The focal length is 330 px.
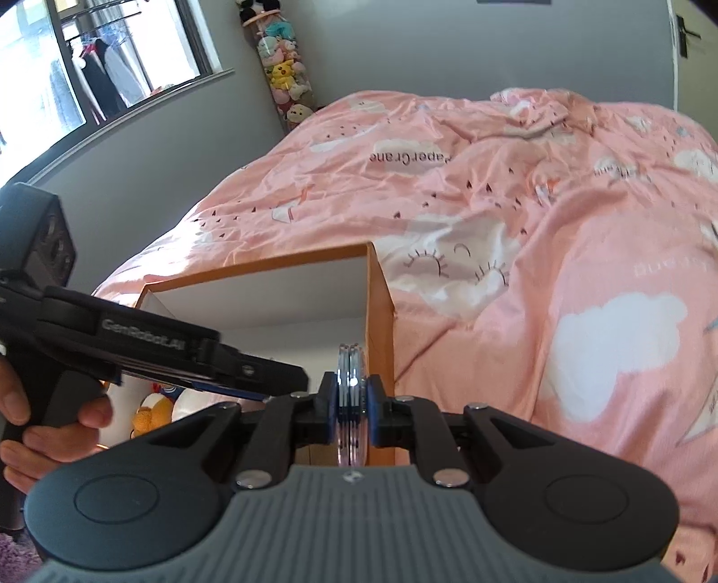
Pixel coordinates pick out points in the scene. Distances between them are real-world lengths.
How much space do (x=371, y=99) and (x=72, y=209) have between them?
1351mm

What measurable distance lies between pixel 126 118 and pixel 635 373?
189.0cm

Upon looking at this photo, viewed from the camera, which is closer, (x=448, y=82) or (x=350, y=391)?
(x=350, y=391)

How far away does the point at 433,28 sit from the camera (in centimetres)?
142.3

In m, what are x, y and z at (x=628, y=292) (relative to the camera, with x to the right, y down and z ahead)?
(0.245, -0.010, 0.226)

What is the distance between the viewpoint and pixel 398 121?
76.9 cm

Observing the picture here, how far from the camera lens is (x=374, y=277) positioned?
29.9cm

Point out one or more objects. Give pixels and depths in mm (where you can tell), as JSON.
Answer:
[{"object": "window", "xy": [90, 67]}, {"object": "pink duvet", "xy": [515, 189], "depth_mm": 506}, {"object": "round badge", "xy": [351, 390], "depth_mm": 123}]

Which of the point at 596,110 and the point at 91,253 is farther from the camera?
the point at 91,253

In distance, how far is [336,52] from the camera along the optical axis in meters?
1.751

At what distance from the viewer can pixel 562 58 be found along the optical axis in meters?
1.213

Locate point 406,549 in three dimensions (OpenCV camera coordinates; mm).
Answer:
(8, 36, 39)

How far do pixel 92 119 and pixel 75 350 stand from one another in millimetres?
1750

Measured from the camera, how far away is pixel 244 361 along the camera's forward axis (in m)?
0.158

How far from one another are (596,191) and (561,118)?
1.549 ft

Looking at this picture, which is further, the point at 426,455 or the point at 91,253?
the point at 91,253

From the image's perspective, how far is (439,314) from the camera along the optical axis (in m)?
0.385

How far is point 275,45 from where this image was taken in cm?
165.4
